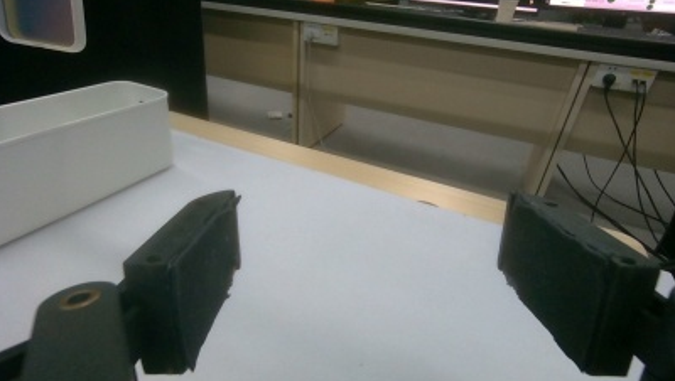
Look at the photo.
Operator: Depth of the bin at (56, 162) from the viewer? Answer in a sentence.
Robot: The range from the camera to the bin at (56, 162) is 34.3 centimeters.
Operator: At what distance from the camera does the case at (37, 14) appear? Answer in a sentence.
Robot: The case at (37, 14) lies at roughly 30.7 centimeters from the camera.
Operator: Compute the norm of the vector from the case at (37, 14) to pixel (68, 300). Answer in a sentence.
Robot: A straight line from the case at (37, 14) to pixel (68, 300) would be 36.5 centimeters long.
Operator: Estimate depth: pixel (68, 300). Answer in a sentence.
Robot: The camera's distance to pixel (68, 300) comes out to 6.0 centimeters.
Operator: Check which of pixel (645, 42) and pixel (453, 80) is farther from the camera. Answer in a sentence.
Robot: Of the two, pixel (645, 42) and pixel (453, 80), the farther is pixel (453, 80).
